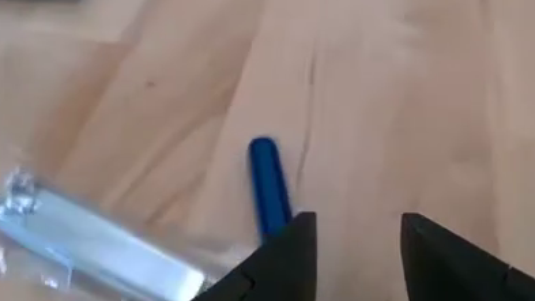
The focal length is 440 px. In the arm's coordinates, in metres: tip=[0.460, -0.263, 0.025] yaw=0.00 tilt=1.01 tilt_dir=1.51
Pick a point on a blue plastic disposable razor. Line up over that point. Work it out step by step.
Blue plastic disposable razor: pixel (270, 188)
Where the gripper would land: (350, 269)
Offset right in the image ≈ -0.024 m
Offset up in the image ≈ 0.022 m
Image right, in the arm's axes = (cos(yaw), sin(yaw)) = (cos(0.00), sin(0.00)) = (1.000, 0.000)
Image up, in the arm's axes = (-sin(yaw), cos(yaw)) = (0.000, 1.000)
Move = offset right × image right + offset up × image up = -0.024 × (1.000, 0.000) + 0.022 × (0.000, 1.000) = (-0.024, 0.022) m
New position = tip + move = (0.460, -0.263) + (-0.024, 0.022) = (0.436, -0.241) m
Length of the move = √((-0.024)² + 0.022²) = 0.033 m
Lined up already (within 0.02 m)? 0.033 ≥ 0.02, so no
